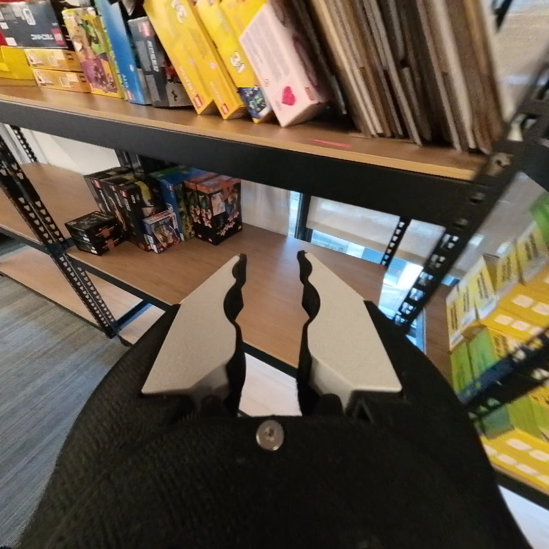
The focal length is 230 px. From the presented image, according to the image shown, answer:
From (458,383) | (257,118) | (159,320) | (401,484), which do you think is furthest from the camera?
(458,383)

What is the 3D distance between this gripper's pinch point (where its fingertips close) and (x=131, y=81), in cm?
67.4

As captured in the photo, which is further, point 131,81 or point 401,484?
point 131,81

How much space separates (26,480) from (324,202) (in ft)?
5.445

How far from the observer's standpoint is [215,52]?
1.304 ft

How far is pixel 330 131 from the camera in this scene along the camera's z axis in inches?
15.37

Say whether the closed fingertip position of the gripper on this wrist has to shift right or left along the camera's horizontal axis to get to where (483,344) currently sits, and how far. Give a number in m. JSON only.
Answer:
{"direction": "right", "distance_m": 0.509}

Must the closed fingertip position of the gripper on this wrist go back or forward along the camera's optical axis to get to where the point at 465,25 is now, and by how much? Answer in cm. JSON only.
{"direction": "forward", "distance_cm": 8.4}

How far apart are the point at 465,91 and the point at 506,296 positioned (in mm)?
458

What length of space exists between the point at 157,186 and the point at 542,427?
3.977ft

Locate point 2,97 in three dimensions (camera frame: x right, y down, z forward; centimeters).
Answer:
(-63.5, -41.2, 53.7)

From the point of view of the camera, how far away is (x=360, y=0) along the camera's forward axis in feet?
0.963

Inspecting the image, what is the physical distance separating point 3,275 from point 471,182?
2679mm

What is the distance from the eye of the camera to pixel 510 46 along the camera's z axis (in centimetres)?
56.2

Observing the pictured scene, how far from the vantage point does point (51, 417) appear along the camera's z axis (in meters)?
1.062

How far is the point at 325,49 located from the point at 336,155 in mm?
181

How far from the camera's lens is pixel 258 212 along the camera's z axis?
1.158 m

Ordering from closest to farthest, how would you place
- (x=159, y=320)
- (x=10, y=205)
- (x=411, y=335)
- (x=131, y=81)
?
(x=159, y=320) < (x=131, y=81) < (x=411, y=335) < (x=10, y=205)

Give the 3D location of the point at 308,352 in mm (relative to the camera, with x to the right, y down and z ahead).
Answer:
(11, 25, 74)

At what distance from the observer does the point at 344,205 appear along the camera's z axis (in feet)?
3.350

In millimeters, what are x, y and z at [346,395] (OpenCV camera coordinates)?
(20, 34, 64)

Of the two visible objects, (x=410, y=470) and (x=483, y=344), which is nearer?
(x=410, y=470)

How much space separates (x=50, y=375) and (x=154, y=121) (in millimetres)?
1488

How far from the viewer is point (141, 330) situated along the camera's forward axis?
1.336 metres

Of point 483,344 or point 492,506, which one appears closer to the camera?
point 492,506

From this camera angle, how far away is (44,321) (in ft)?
4.769

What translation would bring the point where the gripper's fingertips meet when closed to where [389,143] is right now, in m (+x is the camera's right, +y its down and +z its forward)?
(0.173, -0.182, 0.189)
